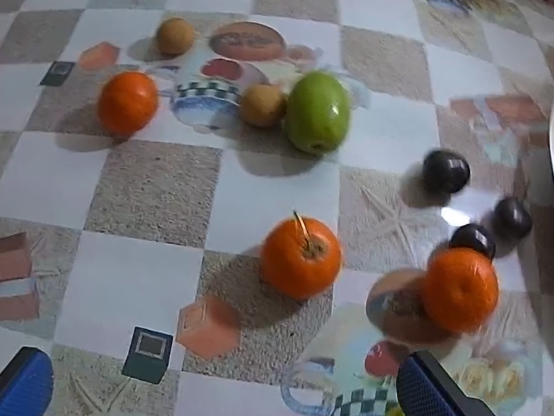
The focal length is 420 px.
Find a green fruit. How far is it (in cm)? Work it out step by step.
Location: (317, 107)
Edges: (285, 109), (350, 116)
Size in pixels = sqrt((350 - 285)**2 + (116 - 109)**2) = 65 px
Actual size ~ 3.4 cm
Distance from the camera = focal length * actual size / size in pixels = 420 * 3.4 / 65 = 22.0 cm
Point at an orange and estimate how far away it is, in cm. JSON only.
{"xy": [459, 288], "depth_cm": 16.4}
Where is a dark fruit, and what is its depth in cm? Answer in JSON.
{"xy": [471, 236], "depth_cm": 18.5}
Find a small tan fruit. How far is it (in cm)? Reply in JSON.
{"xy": [265, 101], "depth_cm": 22.1}
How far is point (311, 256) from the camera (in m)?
0.17
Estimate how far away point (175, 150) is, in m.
0.23
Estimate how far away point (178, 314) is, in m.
0.20
